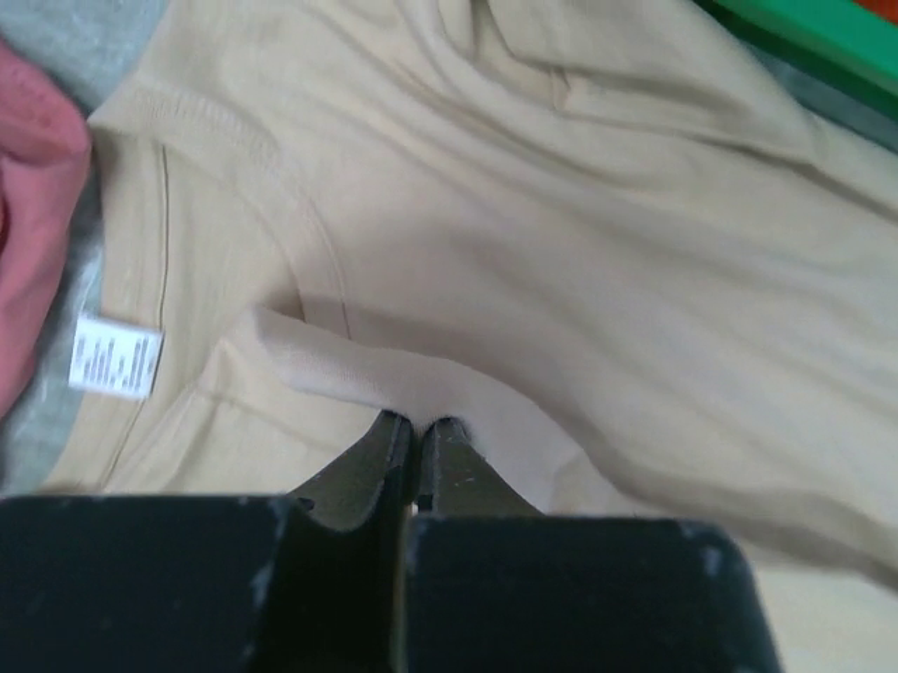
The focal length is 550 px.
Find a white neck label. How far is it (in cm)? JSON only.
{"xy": [115, 356], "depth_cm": 22.8}
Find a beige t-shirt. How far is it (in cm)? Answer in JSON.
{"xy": [561, 225], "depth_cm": 22.6}
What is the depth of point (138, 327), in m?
0.225
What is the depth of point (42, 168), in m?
0.183
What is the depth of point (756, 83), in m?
0.212
